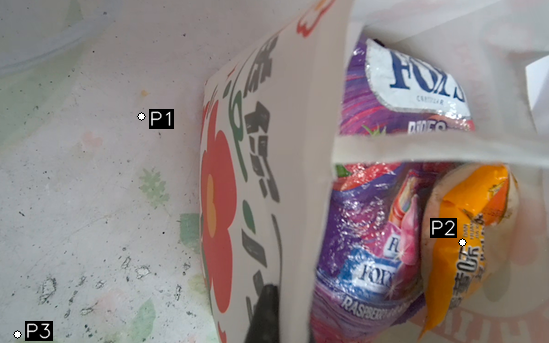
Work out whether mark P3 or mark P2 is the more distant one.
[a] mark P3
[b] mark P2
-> a
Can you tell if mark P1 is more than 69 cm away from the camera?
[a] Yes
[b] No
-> b
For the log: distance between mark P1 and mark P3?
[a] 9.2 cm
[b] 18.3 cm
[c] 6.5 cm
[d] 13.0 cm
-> b
